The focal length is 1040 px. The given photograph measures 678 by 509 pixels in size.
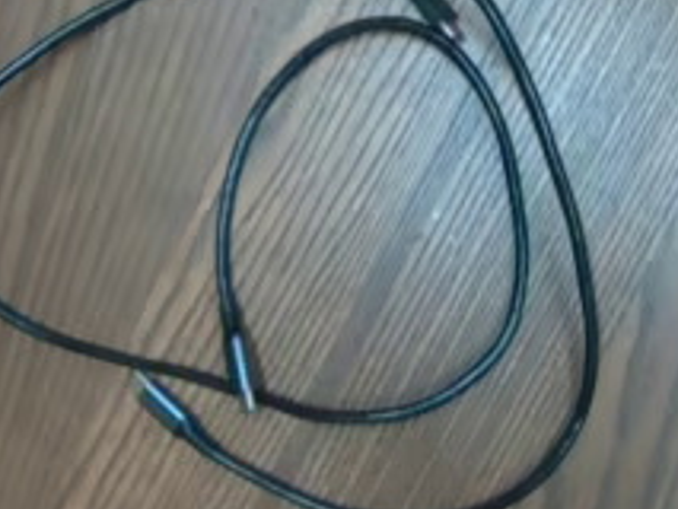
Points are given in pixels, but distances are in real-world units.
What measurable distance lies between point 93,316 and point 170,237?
45 millimetres

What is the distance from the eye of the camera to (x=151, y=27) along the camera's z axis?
0.415 m

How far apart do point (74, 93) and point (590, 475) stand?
0.248m

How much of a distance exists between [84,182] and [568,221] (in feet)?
0.623

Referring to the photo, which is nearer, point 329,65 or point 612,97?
point 612,97

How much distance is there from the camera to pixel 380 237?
39.2cm

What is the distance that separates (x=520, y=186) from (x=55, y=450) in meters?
0.211

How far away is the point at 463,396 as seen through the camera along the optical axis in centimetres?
38.4

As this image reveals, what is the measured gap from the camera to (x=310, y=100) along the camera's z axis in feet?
1.310

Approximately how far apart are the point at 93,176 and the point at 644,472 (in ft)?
0.788

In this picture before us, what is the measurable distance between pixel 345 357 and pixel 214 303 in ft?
0.182

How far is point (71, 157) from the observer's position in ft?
1.388

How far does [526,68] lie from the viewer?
0.379 meters

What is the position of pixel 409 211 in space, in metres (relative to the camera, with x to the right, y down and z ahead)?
(0.027, -0.016, 0.389)

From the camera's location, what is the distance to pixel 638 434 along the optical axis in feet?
1.207

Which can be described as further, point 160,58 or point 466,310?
point 160,58

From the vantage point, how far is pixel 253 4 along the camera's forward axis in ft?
1.329

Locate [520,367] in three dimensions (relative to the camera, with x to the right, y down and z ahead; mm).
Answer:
(68, 42, 379)

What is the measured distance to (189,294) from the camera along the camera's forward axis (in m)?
0.411

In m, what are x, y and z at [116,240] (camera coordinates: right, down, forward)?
(-0.086, -0.005, 0.418)
